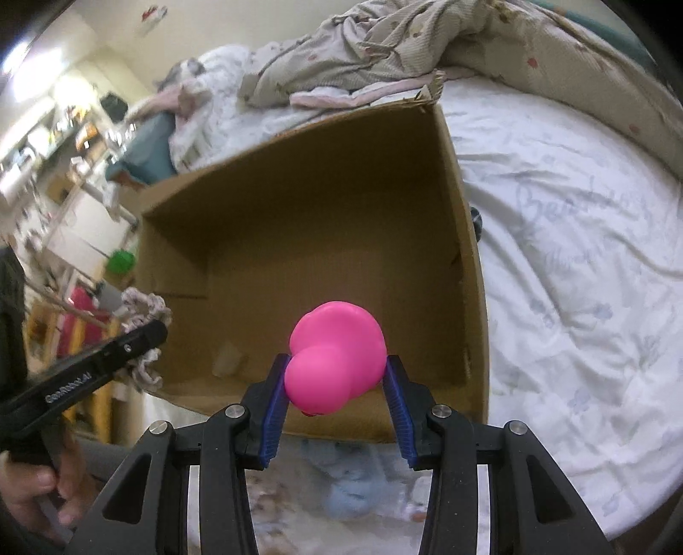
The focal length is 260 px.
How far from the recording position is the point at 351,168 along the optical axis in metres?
0.190

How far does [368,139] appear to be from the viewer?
15.3 cm

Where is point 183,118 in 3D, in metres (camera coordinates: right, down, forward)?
(-0.416, -0.475, 0.489)

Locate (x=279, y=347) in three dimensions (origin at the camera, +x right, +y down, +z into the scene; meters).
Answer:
(-0.060, 0.051, 0.253)

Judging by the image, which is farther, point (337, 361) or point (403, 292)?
point (403, 292)

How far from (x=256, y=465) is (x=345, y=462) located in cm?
9.7

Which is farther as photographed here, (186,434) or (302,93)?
(302,93)

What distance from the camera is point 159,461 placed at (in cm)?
4.8

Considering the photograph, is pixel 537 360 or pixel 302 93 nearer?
pixel 537 360

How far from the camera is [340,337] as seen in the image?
107 millimetres

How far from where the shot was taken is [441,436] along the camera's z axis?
0.068 meters

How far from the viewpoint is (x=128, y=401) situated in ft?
3.357

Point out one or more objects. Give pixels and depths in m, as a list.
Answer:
- pink soft toy (337,359): 0.098 m

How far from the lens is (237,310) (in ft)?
0.909

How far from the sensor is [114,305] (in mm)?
1298

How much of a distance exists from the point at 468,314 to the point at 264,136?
1.904 ft

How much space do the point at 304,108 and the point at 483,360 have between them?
0.633 m

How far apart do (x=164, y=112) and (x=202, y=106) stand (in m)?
0.123
